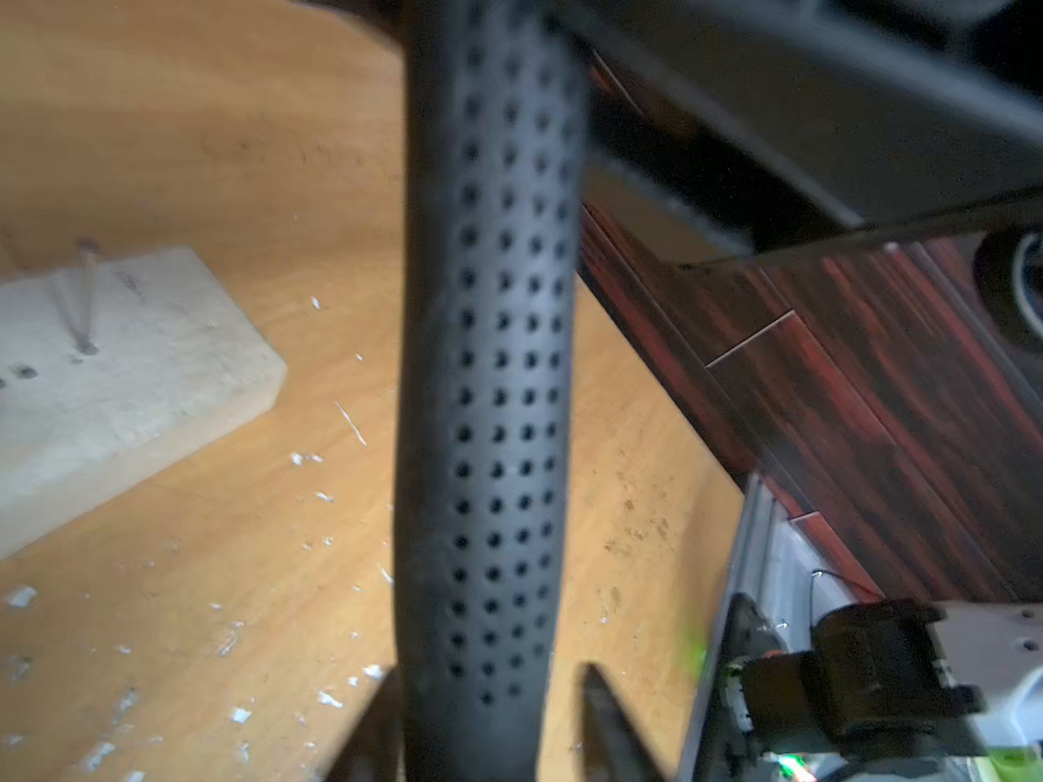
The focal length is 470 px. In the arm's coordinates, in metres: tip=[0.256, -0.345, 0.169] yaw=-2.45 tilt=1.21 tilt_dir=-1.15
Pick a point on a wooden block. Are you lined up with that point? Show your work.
Wooden block: at (30, 426)
Going straight down, the gripper lands at: (267, 746)
Offset right in the image ≈ -0.114 m
Offset up in the image ≈ 0.082 m
Image right, in the arm's axes = (cos(yaw), sin(yaw)) = (cos(-2.45), sin(-2.45)) = (-0.770, -0.638)
Image up, in the arm's axes = (-sin(yaw), cos(yaw)) = (0.638, -0.770)
Move = offset right × image right + offset up × image up = -0.114 × (-0.770, -0.638) + 0.082 × (0.638, -0.770) = (0.140, 0.010) m
Goal = tip + move = (0.256, -0.345) + (0.140, 0.010) = (0.396, -0.335) m
Distance to move = √(0.140² + 0.010²) = 0.140 m
Lined up (within 0.02 m)? 0.140 ≥ 0.02, so no
